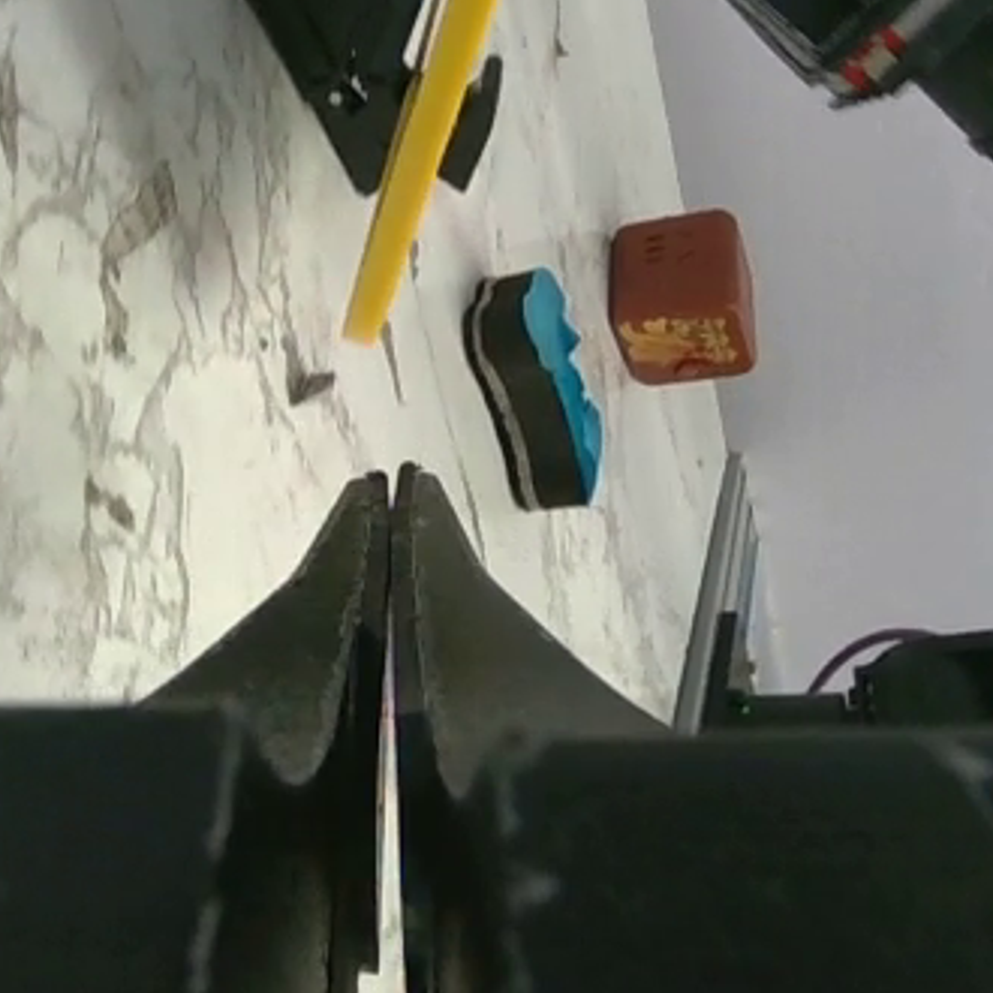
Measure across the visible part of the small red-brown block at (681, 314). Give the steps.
Actual span ≈ 7.4 cm
Edges: (670, 218), (690, 380)
Span in the image = √((690 - 670)² + (380 - 218)²) = 163 px
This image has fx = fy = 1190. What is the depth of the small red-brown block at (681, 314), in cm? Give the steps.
Depth = focal length · actual span / span in the image = 1190 · 7.4 / 163 = 54.0 cm
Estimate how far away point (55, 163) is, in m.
0.179
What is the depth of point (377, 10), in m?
0.233
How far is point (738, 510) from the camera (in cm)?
83.3
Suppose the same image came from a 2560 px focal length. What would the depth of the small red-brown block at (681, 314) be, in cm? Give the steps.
Depth = focal length · actual span / span in the image = 2560 · 7.4 / 163 = 116.2 cm
